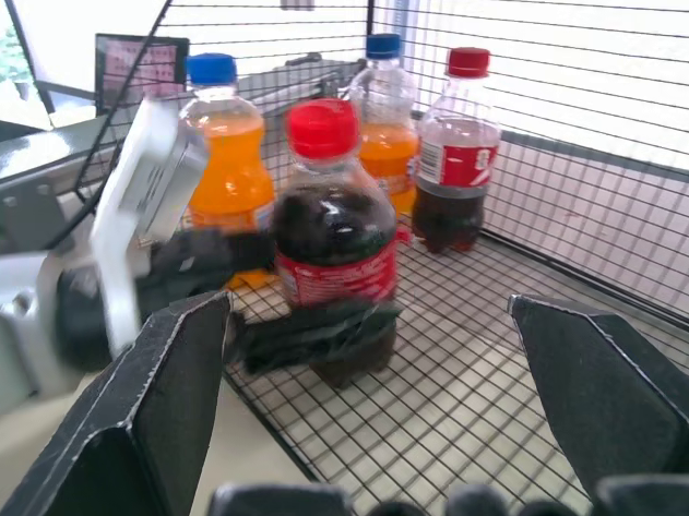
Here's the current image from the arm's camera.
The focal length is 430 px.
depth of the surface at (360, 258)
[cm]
The camera is 19.7 cm from the surface at (360, 258).

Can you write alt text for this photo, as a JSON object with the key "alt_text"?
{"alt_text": "A robot gripper reaching around a soda bottle on a wire mesh shelf, with other drinks standing behind it"}

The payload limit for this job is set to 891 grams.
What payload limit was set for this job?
891 grams

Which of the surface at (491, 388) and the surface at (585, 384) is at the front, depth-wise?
That's the surface at (585, 384).

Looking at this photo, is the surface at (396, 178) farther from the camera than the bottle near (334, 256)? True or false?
True

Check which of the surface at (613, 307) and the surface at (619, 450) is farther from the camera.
The surface at (613, 307) is more distant.

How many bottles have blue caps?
Two bottles

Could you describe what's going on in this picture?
A robot gripper is reaching around a bottle of dark soda that stands with other soft drink bottles on a wire mesh shelf. Mesh panels rise behind the bottles, with a bright background beyond them. Dark gripper fingers also frame the left and right edges of the view.

